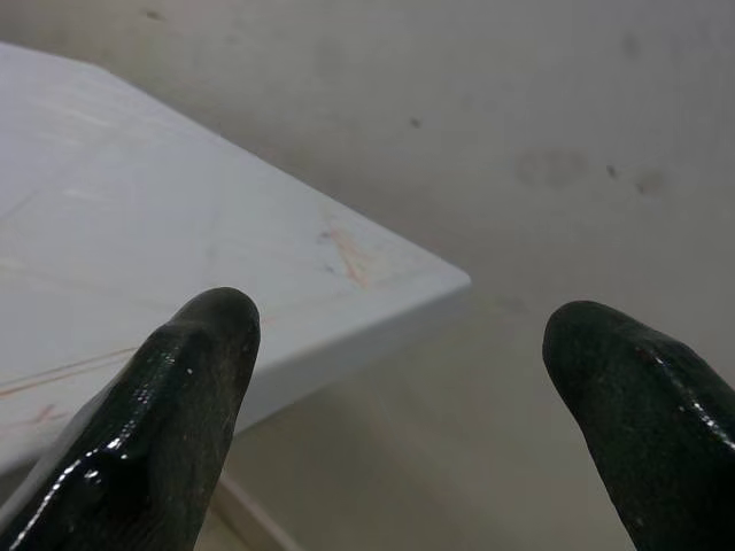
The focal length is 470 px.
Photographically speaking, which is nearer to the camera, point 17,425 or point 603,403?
point 603,403

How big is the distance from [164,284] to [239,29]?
2.272ft

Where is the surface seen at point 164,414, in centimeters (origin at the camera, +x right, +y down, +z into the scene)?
(-2.7, 1.8, 6.0)

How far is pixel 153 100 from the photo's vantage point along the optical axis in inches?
28.60

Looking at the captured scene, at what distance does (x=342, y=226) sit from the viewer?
1.436 feet

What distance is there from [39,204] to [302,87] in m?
0.549

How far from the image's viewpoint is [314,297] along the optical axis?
30.1 centimetres

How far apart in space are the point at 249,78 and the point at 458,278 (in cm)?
59.7

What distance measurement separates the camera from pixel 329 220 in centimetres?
43.9

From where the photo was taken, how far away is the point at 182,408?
6.3 centimetres

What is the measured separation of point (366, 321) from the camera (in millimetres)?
293

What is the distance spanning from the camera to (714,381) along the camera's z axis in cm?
6.7

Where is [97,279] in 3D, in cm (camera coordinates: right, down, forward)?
(-14.7, 0.2, 24.5)

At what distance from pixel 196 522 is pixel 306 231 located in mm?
339

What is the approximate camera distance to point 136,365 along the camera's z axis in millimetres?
66

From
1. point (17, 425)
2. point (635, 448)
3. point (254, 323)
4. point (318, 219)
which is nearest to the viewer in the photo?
point (635, 448)

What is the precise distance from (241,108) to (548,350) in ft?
2.693

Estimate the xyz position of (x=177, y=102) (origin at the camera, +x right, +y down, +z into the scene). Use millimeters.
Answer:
(-366, -328, 863)

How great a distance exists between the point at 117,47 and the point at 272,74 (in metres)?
0.385

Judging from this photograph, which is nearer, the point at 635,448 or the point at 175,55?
the point at 635,448

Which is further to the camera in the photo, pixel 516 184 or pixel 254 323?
pixel 516 184

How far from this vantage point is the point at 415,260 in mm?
417

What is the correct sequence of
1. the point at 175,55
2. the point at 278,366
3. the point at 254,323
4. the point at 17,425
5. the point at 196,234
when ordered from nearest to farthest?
the point at 254,323
the point at 17,425
the point at 278,366
the point at 196,234
the point at 175,55
